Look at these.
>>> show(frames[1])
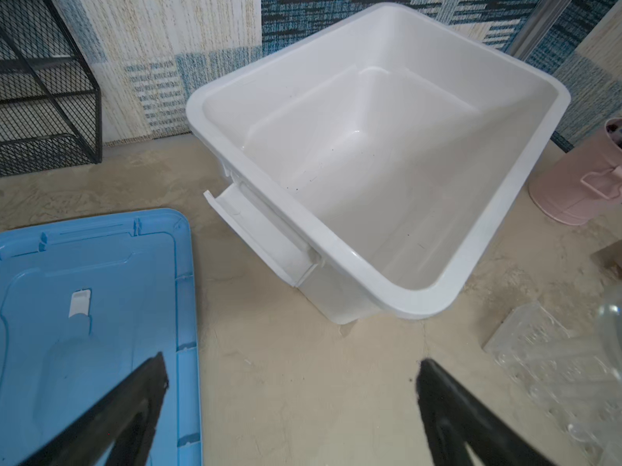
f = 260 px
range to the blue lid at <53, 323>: 25.7 centimeters.
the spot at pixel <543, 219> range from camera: 43.8 centimeters.
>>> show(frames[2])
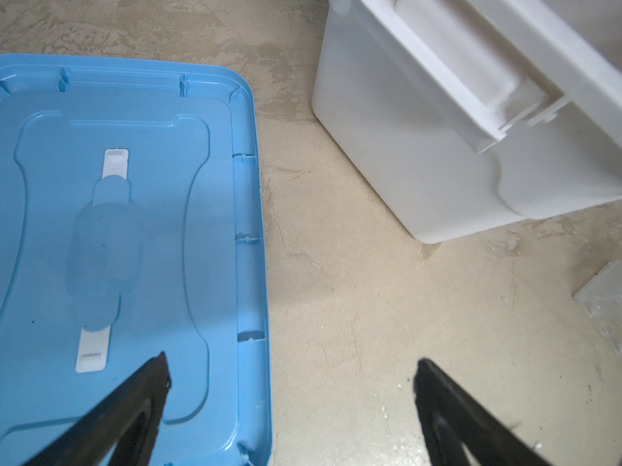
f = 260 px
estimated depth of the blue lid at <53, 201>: 19.3 centimeters.
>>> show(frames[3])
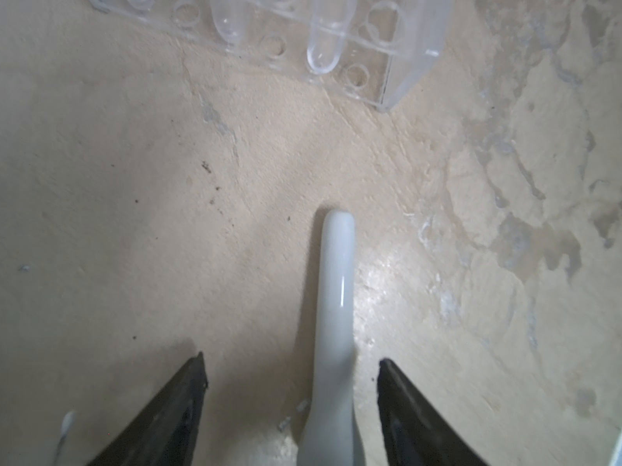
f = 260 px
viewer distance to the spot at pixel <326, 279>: 10.4 centimeters.
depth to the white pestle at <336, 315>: 10.1 centimeters.
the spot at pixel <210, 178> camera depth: 10.6 centimeters.
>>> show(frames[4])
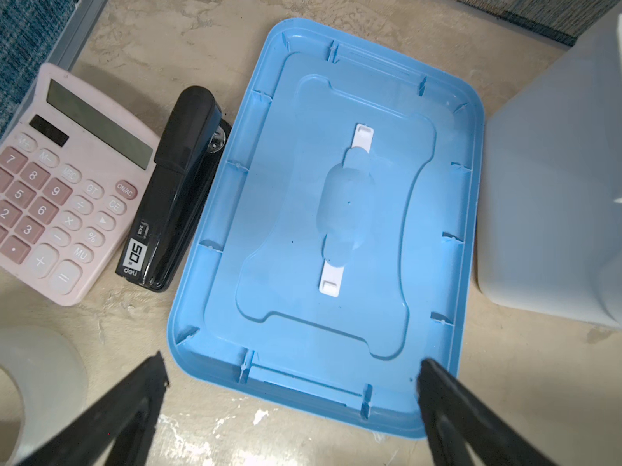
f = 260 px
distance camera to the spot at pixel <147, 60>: 24.4 centimeters.
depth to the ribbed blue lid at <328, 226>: 24.8 centimeters.
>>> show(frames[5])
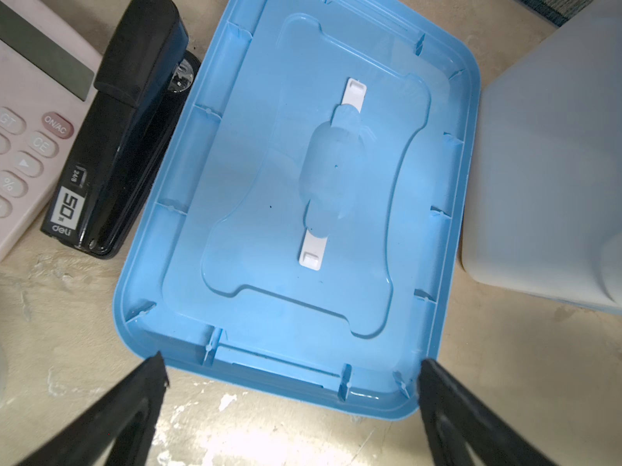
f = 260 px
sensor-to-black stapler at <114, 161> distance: 14.0 centimeters.
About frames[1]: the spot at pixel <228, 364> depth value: 27.3 centimeters.
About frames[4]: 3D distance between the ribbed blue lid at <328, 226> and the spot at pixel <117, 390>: 19.5 centimeters.
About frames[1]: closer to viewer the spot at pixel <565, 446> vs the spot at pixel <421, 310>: The spot at pixel <421, 310>.
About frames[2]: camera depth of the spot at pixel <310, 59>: 30.3 centimeters.
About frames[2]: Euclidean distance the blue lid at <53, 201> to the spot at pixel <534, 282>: 44.8 centimeters.
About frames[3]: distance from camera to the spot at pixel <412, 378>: 12.0 centimeters.
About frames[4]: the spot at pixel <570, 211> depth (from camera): 19.6 centimeters.
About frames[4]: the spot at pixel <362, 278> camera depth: 24.7 centimeters.
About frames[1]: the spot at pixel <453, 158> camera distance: 39.4 centimeters.
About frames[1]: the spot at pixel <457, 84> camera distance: 34.2 centimeters.
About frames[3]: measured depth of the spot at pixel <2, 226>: 9.0 centimeters.
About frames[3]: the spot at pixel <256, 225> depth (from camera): 10.9 centimeters.
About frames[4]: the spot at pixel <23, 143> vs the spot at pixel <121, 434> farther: The spot at pixel <23, 143>.
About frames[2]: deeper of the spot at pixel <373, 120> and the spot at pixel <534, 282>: The spot at pixel <534, 282>.
